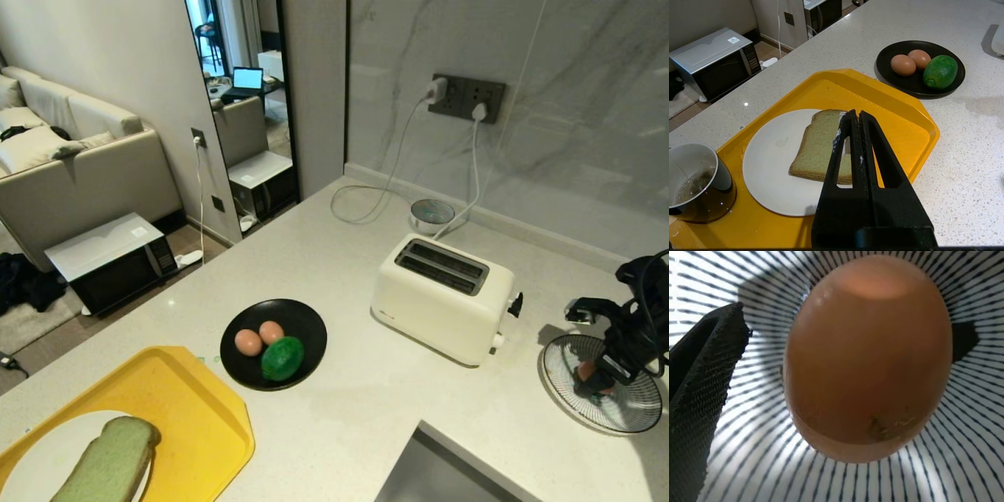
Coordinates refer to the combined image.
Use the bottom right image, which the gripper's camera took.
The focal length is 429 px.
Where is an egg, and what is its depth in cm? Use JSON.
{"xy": [867, 358], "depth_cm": 10.4}
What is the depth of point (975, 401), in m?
0.155
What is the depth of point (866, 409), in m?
0.108
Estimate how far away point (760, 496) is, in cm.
16.8
